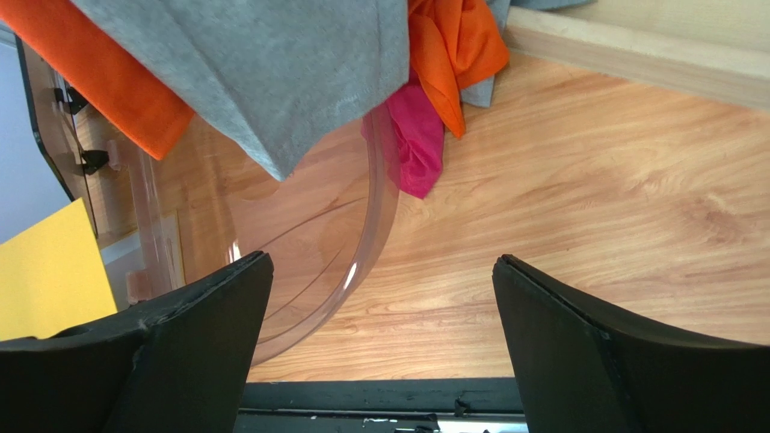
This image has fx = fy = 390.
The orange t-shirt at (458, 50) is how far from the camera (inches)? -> The distance between the camera and the orange t-shirt at (458, 50) comes out to 13.2 inches.
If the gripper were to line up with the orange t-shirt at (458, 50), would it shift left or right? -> Aligning the TCP with the orange t-shirt at (458, 50) requires a shift to the right.
